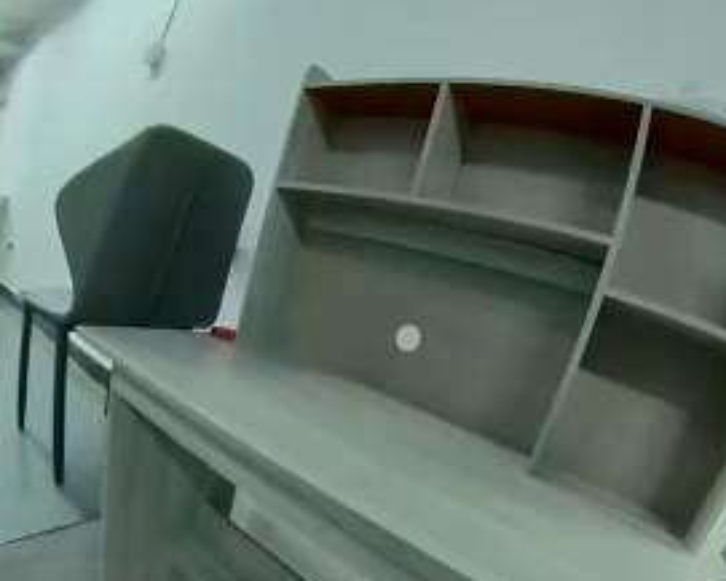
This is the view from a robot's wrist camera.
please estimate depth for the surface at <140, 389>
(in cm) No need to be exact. 53
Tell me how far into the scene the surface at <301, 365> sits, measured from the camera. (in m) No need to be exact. 0.79
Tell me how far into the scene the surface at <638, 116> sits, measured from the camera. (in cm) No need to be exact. 55
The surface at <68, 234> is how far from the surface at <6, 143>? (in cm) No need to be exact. 342
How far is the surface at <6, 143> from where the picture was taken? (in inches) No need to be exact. 110
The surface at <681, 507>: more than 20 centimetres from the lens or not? Yes
